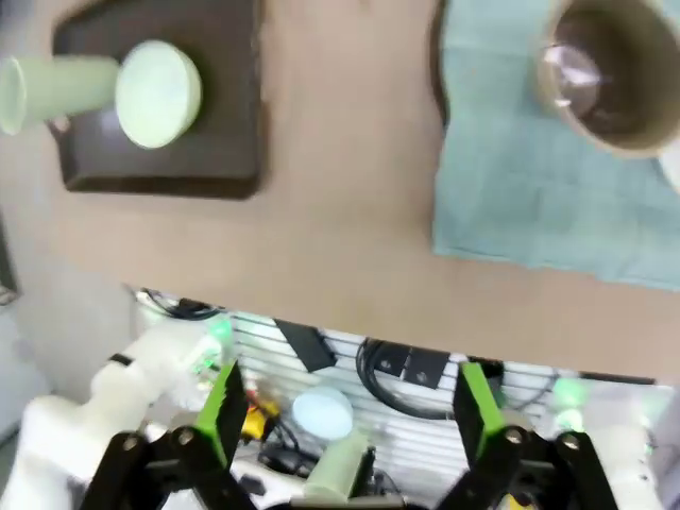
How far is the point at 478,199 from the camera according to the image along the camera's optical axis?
1.035 feet

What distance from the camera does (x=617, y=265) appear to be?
29.8 centimetres

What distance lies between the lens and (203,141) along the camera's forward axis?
0.406 meters

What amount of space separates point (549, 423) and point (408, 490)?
0.372m

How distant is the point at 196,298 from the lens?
513 mm

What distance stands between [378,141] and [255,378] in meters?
0.572

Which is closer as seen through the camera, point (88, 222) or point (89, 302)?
point (88, 222)

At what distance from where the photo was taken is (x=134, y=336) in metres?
2.109

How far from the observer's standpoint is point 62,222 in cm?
57.2

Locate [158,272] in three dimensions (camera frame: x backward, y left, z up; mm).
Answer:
(-521, 266, -14)

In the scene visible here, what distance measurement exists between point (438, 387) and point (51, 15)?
914mm

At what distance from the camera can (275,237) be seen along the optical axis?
1.405 feet

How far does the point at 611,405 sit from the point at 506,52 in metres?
0.539

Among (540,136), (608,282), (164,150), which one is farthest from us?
(164,150)

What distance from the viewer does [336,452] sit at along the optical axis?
2.137 feet

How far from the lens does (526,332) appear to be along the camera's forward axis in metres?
0.372

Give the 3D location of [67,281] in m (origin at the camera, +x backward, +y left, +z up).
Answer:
(-2.212, 1.905, -0.124)

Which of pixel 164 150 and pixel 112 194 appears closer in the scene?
pixel 164 150

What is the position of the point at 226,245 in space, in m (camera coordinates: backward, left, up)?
(-0.457, 0.139, 0.021)

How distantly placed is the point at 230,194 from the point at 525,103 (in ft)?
0.997

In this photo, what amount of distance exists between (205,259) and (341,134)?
0.800 feet

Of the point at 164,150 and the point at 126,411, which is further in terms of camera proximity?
the point at 126,411

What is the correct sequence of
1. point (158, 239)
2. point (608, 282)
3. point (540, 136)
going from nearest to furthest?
point (540, 136)
point (608, 282)
point (158, 239)
